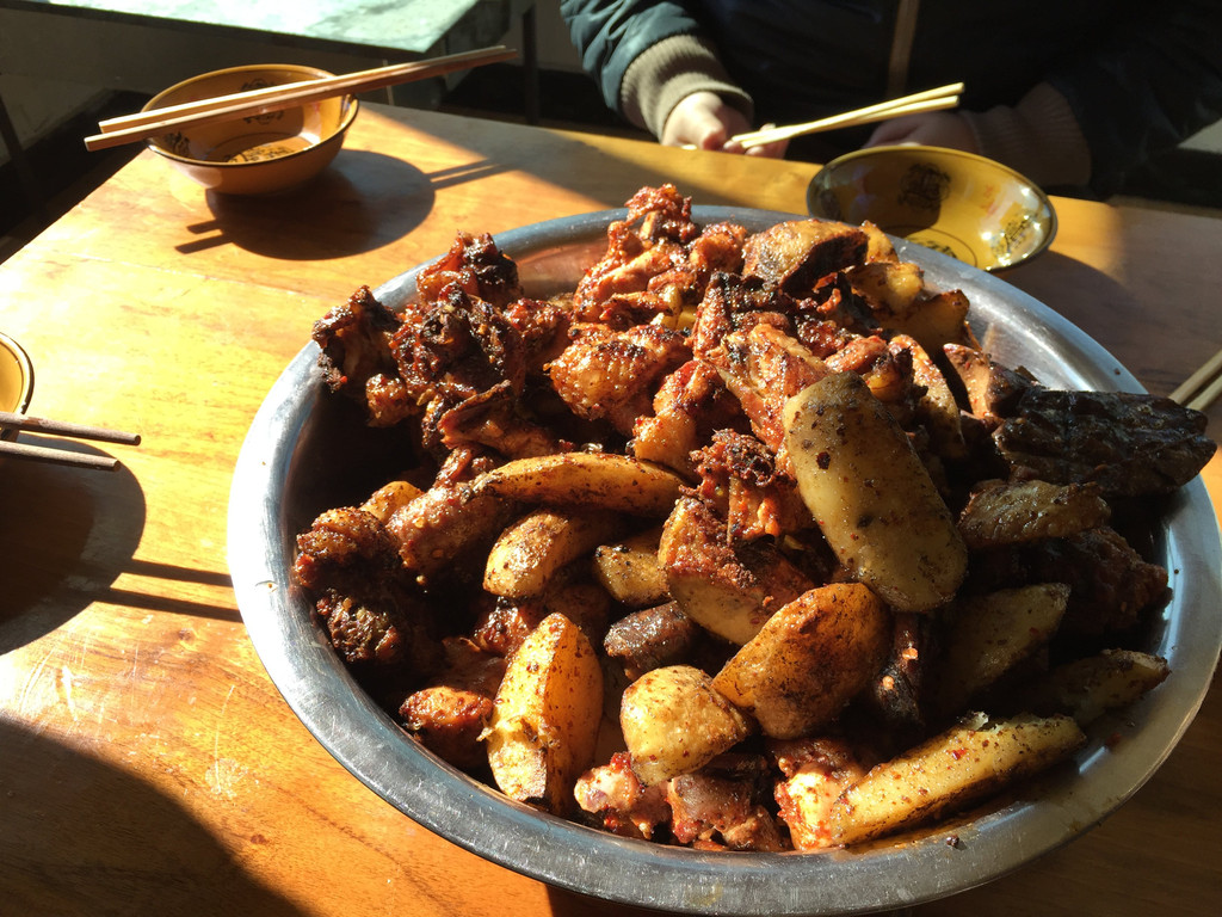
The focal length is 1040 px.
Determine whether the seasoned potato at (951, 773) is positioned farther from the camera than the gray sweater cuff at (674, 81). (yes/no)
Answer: No.
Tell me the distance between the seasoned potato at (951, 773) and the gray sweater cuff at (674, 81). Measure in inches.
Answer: 23.4
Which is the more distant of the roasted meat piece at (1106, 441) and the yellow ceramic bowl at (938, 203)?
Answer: yellow ceramic bowl
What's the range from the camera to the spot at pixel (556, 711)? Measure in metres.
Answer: 0.325
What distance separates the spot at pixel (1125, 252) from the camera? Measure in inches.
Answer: 22.7
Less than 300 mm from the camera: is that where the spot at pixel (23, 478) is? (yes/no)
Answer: No.
